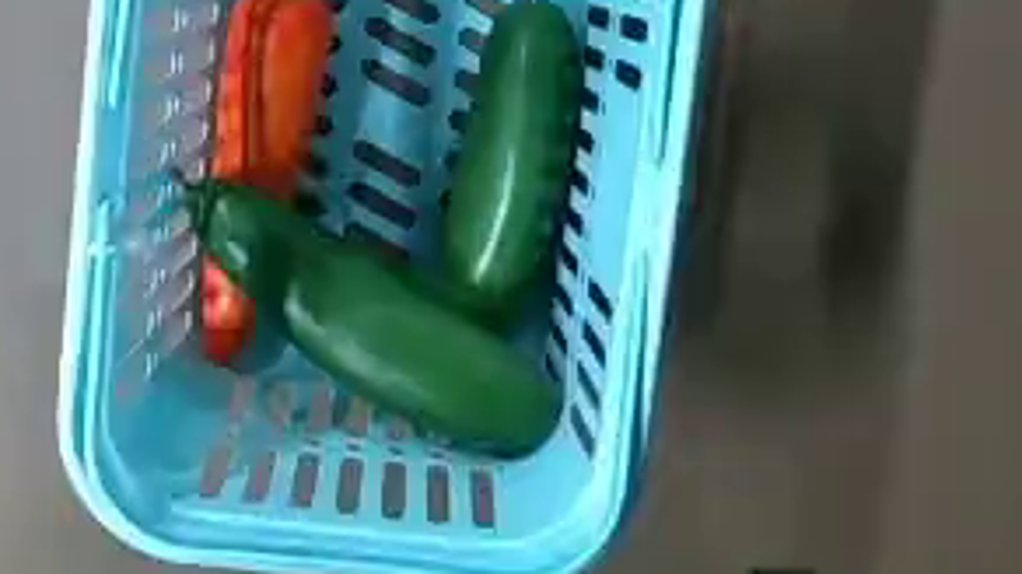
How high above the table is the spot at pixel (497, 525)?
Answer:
around 130 millimeters
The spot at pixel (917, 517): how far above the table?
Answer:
around 0 millimeters
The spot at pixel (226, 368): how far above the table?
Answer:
around 22 millimeters
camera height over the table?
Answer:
around 592 millimeters
